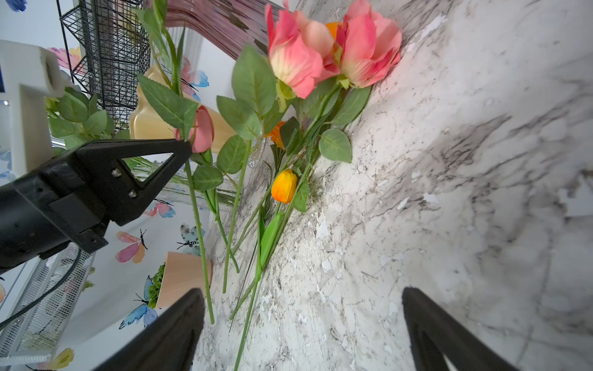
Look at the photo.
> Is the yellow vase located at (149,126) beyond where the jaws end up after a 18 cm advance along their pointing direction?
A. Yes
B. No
A. Yes
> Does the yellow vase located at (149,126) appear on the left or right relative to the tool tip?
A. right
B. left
B. left
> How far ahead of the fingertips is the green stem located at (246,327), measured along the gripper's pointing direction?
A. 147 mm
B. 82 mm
A. 147 mm
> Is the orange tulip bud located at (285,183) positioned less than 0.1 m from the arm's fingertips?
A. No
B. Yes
A. No
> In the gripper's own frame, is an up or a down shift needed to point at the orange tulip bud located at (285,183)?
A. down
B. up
A. down
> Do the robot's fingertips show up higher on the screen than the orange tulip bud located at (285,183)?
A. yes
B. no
B. no
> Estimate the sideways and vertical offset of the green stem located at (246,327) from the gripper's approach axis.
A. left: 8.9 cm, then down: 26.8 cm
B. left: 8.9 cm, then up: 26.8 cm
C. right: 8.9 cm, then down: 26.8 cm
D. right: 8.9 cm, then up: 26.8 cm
A. left: 8.9 cm, then down: 26.8 cm
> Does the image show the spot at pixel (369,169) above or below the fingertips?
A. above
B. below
A. above
